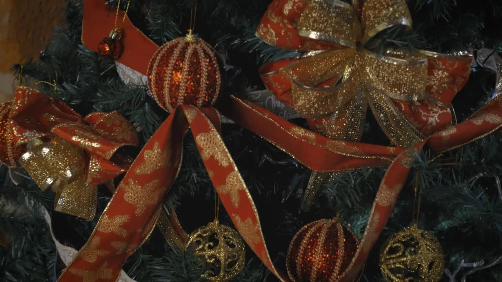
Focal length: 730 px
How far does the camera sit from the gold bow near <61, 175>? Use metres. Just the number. 0.817
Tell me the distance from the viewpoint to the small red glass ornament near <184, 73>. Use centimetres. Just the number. 73.9
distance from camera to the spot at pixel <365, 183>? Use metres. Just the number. 0.783
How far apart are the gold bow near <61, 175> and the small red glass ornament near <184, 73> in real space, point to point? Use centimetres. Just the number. 19.6
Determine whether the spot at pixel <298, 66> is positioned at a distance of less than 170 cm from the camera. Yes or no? Yes.
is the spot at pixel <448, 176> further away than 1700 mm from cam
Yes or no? No.
